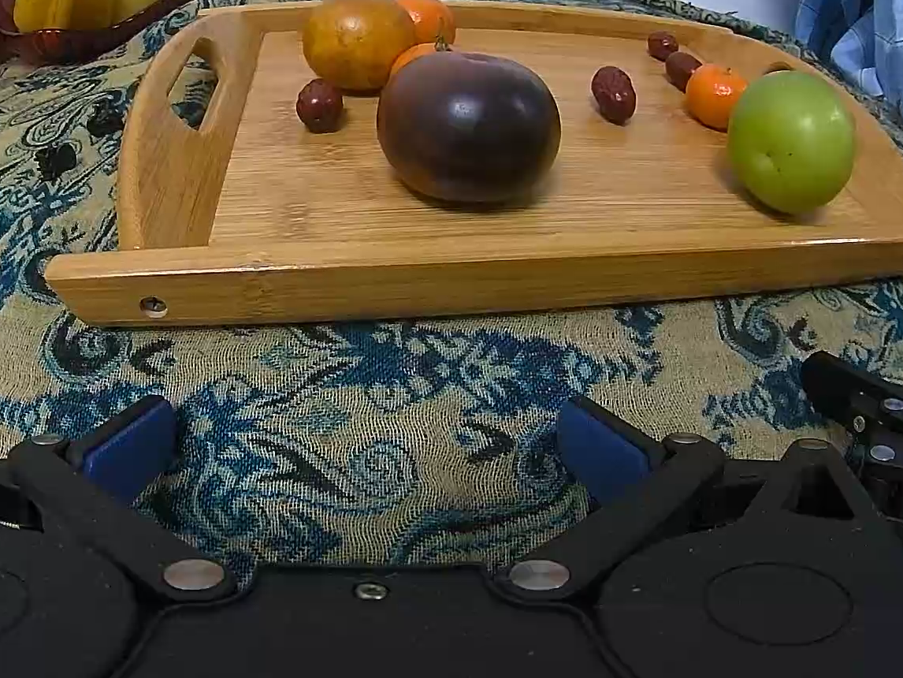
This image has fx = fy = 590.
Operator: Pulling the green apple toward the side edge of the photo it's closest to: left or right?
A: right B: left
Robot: A
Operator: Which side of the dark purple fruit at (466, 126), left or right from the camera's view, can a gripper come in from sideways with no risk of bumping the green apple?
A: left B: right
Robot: A
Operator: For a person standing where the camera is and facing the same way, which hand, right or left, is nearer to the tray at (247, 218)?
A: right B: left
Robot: B
